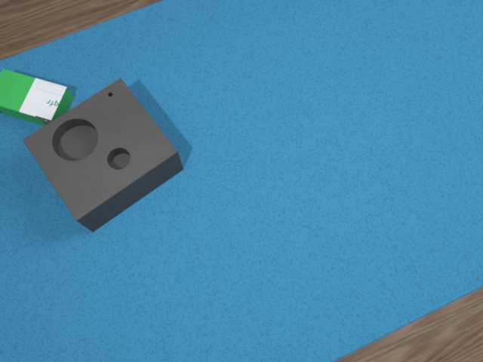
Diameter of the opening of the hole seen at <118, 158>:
2.6 cm
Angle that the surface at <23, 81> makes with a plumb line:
90°
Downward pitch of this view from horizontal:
72°
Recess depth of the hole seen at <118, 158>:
1.8 cm
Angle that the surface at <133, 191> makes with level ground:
90°
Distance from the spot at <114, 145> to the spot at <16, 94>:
16.0 cm
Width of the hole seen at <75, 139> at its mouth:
5.2 cm
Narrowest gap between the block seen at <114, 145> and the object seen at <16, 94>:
2.1 cm
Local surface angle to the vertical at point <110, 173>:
90°
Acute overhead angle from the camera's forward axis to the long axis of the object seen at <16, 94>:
74°
